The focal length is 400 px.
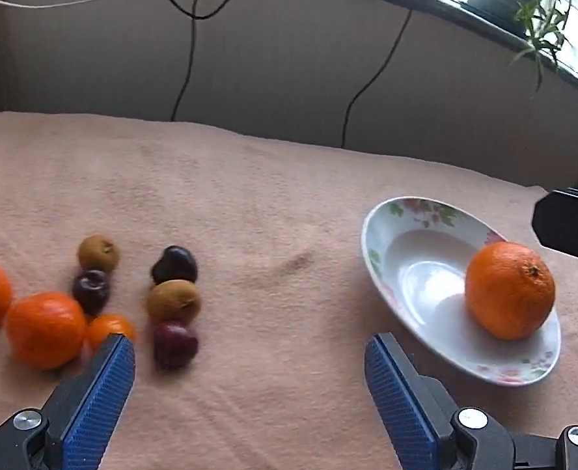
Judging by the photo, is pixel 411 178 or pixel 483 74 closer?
pixel 411 178

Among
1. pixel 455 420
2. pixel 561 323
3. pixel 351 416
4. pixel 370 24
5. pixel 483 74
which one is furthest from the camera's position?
pixel 483 74

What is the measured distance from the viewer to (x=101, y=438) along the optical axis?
0.077 metres

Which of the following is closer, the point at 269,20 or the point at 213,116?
the point at 269,20

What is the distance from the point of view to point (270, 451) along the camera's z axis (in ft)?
0.557

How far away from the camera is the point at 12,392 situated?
0.483 feet

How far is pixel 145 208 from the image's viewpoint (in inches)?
10.66

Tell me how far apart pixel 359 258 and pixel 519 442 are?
23.1cm

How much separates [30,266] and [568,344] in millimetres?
423

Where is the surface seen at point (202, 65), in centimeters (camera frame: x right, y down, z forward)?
(-10.4, -21.1, 45.7)

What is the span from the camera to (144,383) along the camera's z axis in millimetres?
178

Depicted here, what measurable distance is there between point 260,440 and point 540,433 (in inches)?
7.67

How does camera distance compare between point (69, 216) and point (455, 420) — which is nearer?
point (455, 420)

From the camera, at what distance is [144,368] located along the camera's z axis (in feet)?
0.602

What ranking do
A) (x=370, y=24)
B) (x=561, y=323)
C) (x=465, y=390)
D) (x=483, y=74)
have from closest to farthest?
(x=465, y=390), (x=561, y=323), (x=370, y=24), (x=483, y=74)

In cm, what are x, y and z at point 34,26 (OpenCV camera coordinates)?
(-30.9, -26.3, 37.4)

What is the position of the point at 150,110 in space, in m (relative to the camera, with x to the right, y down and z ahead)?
(-0.178, -0.163, 0.482)

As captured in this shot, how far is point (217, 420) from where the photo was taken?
175 millimetres

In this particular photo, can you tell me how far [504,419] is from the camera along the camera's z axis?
21.3 cm

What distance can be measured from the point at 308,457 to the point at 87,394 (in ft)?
0.427

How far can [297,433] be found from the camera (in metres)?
0.181

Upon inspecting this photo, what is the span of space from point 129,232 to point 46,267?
63 millimetres

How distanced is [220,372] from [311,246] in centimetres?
12.3
